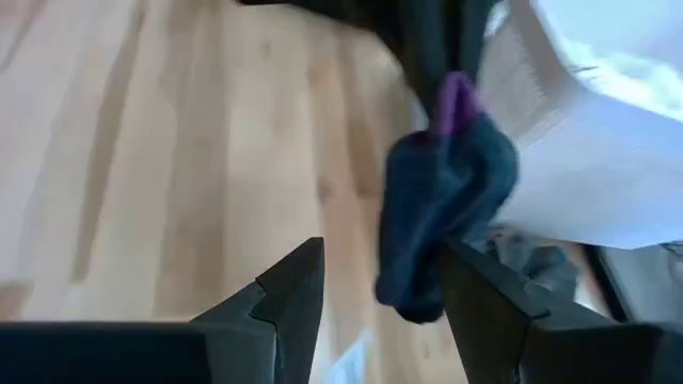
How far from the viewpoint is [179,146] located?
0.310 m

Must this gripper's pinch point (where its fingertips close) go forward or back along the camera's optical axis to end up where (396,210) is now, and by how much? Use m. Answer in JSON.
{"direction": "forward", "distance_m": 0.027}

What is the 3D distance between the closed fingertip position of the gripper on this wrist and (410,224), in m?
0.027

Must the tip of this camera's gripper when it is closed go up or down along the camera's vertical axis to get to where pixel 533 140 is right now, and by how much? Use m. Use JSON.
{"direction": "up", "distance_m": 0.058}

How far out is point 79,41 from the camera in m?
0.316

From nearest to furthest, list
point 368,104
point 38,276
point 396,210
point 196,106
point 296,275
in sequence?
point 296,275
point 396,210
point 38,276
point 196,106
point 368,104

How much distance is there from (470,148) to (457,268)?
5.8 centimetres

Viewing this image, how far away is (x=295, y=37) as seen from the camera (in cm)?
44.6

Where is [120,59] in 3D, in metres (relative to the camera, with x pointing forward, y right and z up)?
(0.325, -0.213, 0.128)

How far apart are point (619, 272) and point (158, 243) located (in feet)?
1.887

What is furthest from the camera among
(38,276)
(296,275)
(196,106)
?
(196,106)

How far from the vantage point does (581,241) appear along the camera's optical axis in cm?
43.3

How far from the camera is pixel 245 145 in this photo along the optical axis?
0.340 m

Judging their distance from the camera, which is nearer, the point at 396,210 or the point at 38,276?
the point at 396,210

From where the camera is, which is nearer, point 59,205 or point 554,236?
point 59,205

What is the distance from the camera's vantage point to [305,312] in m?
0.080

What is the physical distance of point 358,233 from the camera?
13.73 inches

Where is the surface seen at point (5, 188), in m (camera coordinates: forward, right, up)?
(0.241, -0.238, 0.004)

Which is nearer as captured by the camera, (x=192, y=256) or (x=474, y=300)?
(x=474, y=300)

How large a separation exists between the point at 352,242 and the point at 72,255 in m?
0.223

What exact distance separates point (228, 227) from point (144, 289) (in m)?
0.077

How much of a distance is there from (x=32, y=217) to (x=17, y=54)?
5.93 inches

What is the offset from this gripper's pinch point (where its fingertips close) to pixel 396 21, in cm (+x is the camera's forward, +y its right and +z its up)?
(4.1, 1.2, 9.3)

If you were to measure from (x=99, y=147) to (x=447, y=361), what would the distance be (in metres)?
0.358

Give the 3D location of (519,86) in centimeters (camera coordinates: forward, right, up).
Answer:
(25.4, 12.8, 7.9)

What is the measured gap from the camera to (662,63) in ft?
1.527

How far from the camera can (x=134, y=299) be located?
0.798 ft
